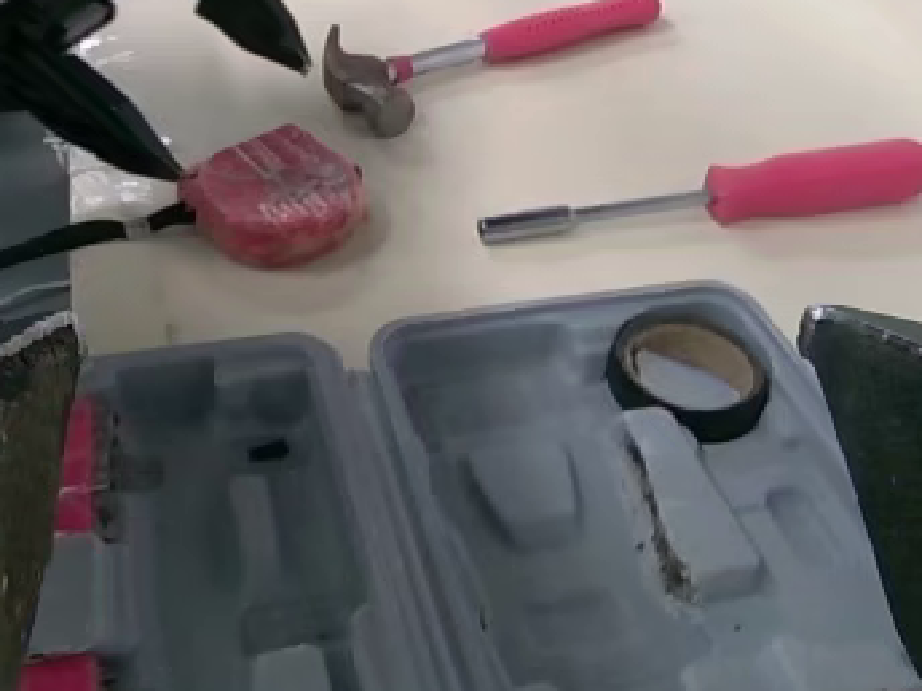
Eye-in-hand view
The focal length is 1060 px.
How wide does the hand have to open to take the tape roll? About 1.7 inches.
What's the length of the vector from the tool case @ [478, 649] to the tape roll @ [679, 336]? About 4.8 inches.
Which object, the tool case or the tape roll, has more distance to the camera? The tape roll.
